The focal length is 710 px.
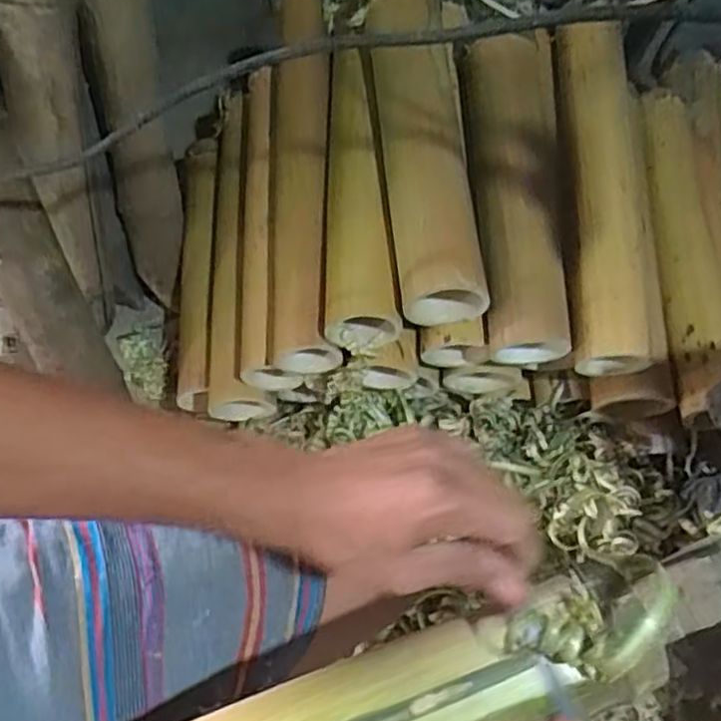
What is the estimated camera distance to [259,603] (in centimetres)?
44.8

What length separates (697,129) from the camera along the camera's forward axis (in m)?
0.795

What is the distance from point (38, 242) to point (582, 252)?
0.506 m

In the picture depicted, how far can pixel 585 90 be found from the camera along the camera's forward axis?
70.4cm

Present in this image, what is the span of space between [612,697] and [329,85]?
1.982ft

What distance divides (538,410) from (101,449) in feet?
1.668

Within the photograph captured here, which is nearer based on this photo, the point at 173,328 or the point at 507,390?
the point at 507,390

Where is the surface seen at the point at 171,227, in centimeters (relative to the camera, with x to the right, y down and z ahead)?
(-22.0, -15.4, 82.7)

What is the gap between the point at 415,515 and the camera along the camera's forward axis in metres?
0.336

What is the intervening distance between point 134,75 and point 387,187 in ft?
0.998

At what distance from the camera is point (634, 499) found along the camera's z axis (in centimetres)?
61.8

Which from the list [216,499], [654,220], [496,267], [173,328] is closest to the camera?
[216,499]

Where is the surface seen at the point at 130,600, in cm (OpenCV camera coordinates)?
(-13.4, 14.0, 41.6)

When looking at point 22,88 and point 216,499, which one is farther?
point 22,88

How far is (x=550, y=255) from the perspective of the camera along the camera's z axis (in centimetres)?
61.6

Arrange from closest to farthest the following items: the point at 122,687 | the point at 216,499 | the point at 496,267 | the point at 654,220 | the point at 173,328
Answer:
the point at 216,499 → the point at 122,687 → the point at 496,267 → the point at 654,220 → the point at 173,328

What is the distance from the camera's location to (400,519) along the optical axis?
1.112 ft

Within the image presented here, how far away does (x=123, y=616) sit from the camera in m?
0.411

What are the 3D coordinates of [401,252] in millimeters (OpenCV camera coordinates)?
(35, -93, 615)

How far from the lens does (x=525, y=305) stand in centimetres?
61.7

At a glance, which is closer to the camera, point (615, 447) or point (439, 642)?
point (439, 642)

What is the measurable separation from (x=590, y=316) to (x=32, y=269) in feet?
1.699

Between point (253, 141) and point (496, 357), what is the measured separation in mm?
373
